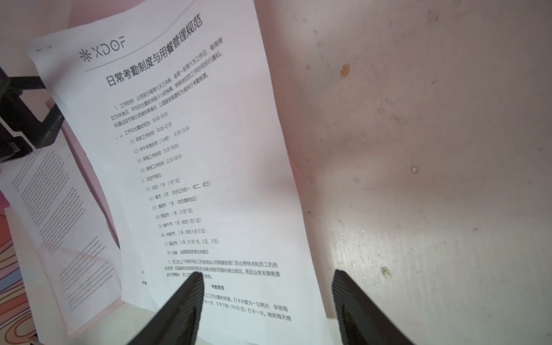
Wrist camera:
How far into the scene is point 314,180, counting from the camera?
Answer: Maybe 5.9 inches.
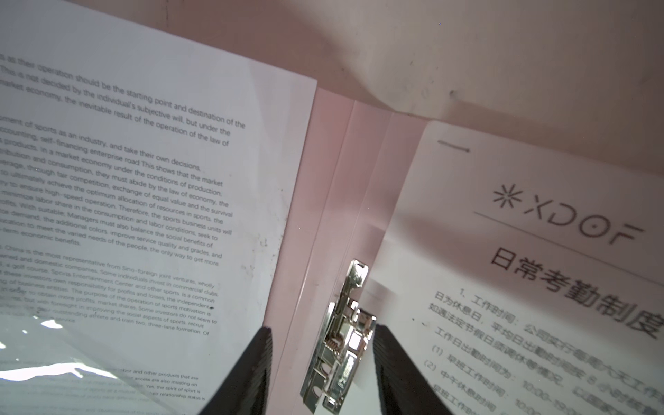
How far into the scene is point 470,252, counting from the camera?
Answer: Maybe 4.3 inches.
